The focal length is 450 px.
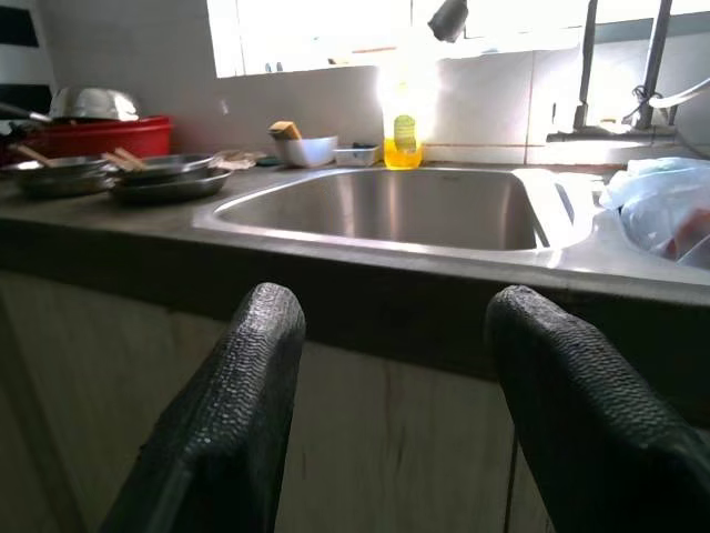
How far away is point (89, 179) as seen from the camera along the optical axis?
2.466 feet

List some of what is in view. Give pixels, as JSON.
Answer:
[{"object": "stacked plates", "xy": [161, 179]}]

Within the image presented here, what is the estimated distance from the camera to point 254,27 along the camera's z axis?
3.335 ft

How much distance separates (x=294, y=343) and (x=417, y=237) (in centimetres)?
76.9

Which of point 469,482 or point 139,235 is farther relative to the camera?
point 139,235

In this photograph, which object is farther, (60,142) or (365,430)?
(60,142)

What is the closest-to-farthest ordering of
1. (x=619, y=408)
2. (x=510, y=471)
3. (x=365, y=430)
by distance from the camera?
1. (x=619, y=408)
2. (x=510, y=471)
3. (x=365, y=430)

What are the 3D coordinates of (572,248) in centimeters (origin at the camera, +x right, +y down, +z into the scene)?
(17.7, -1.0, 36.6)

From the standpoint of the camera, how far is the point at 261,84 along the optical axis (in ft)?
3.226

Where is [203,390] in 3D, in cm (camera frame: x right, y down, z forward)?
(-2.1, 1.8, 6.2)

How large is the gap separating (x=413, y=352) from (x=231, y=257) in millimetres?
184

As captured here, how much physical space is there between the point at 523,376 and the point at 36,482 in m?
1.078

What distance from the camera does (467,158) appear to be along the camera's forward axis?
0.836 metres

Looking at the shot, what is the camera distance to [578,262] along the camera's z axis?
33.0 centimetres

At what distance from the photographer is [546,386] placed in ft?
0.246

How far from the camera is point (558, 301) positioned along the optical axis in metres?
0.289

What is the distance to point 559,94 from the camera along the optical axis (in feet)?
2.416

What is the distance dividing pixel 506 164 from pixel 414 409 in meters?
0.560
